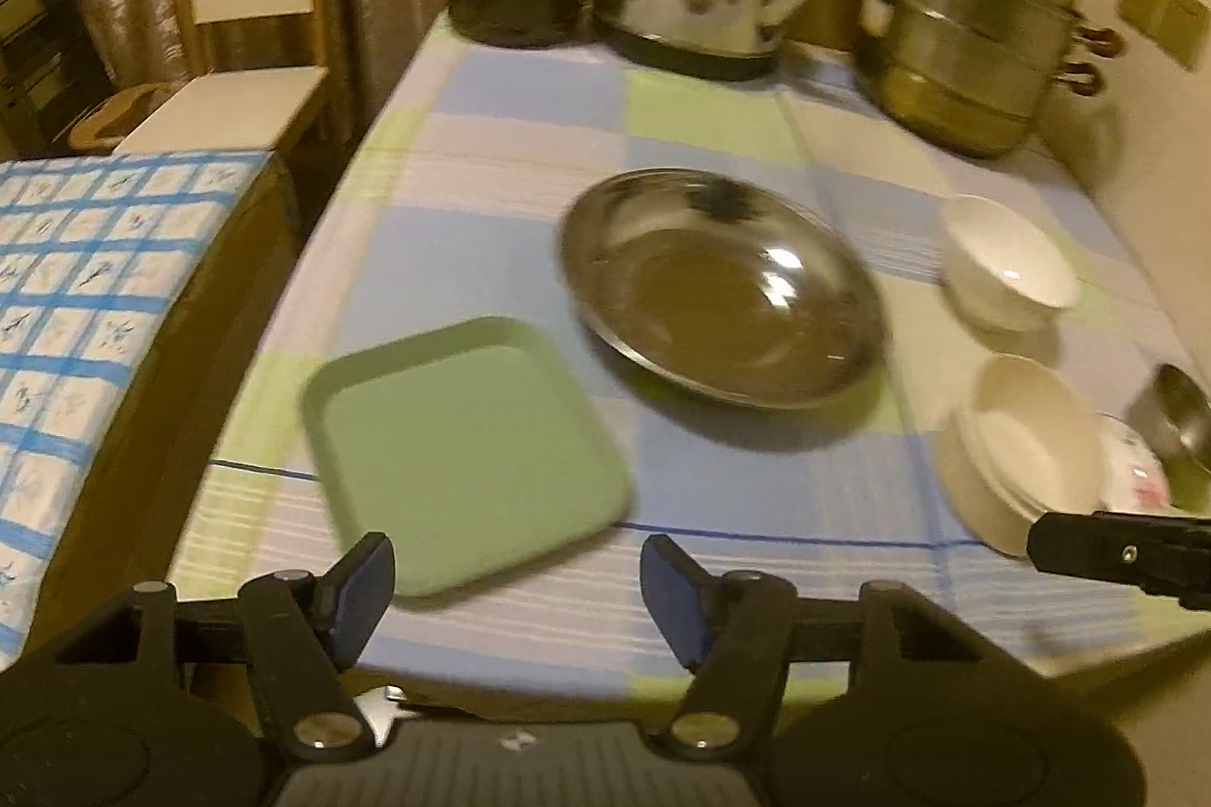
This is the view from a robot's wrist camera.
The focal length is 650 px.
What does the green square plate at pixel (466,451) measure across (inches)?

5.5 inches.

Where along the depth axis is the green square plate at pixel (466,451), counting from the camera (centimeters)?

31.3 centimeters.

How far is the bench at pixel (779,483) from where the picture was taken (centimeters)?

31.4 centimeters.

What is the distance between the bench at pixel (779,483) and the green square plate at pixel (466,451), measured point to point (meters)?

0.162 meters.

